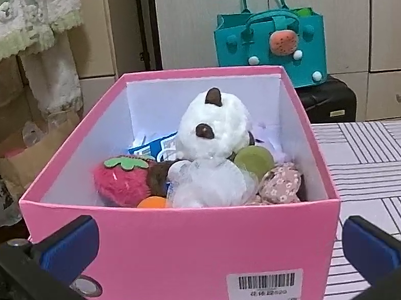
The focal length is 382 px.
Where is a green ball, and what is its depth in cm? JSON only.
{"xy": [253, 160], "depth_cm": 36.7}
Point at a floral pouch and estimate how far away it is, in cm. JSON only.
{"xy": [281, 185], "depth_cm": 32.8}
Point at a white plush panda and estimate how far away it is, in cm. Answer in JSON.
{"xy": [212, 142], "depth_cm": 36.6}
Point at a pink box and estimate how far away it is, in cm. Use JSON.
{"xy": [179, 249], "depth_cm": 22.5}
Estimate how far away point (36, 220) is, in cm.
22.6
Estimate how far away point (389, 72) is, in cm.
126.2
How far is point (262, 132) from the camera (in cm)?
48.8
